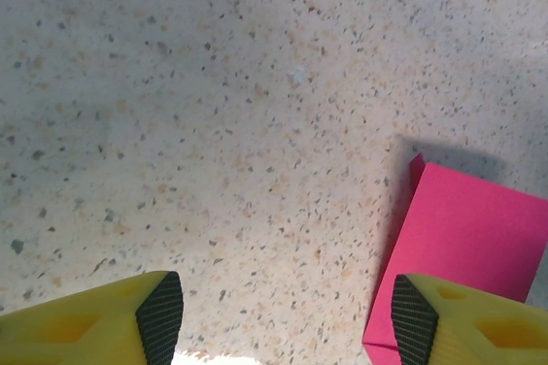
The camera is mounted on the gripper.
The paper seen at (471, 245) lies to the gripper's right.
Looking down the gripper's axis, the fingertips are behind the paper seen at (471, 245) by 3 inches.
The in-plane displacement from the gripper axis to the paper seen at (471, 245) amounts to 4 inches to the right and 2 inches down.
